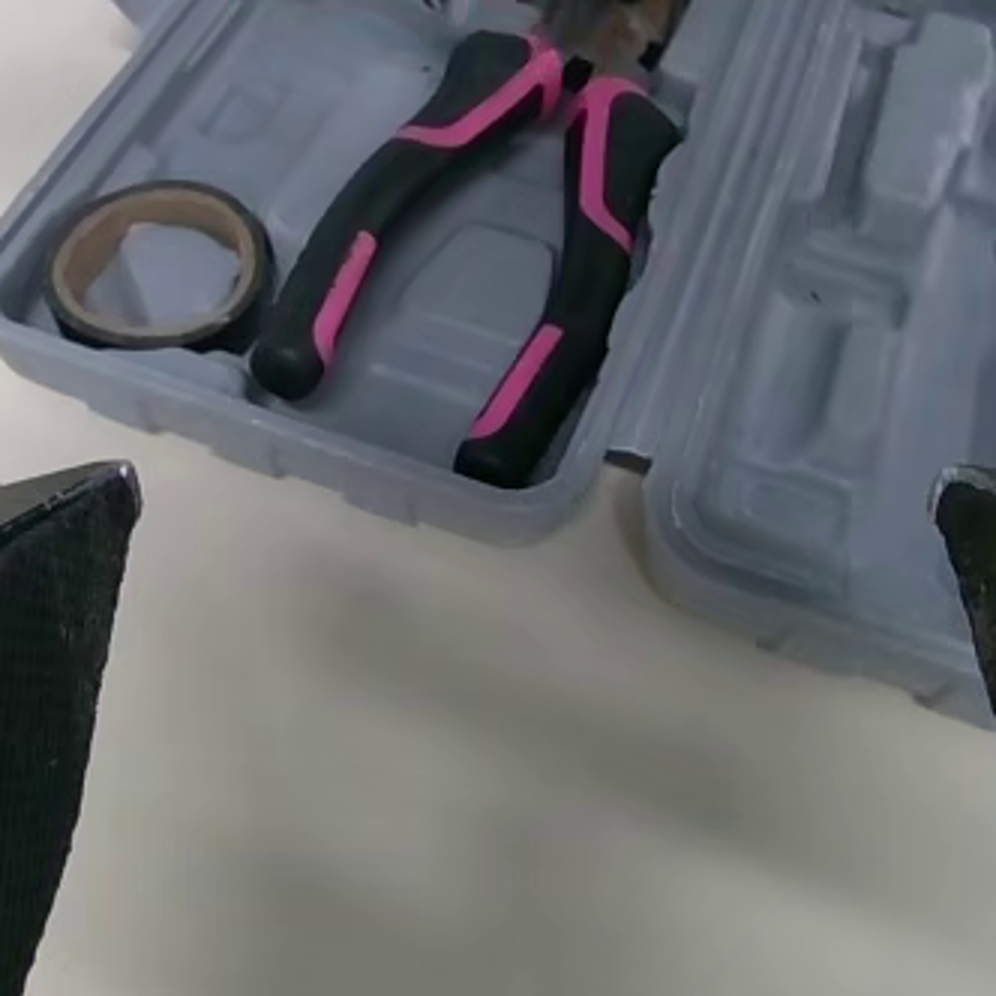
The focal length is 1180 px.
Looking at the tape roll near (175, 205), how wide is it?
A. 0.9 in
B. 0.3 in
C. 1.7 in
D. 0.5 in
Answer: C
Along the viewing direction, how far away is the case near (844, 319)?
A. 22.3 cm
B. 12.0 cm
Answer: A
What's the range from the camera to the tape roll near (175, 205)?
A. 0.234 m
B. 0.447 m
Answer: A
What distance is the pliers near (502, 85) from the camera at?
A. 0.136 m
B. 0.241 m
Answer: B
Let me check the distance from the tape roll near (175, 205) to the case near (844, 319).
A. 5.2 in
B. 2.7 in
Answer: A
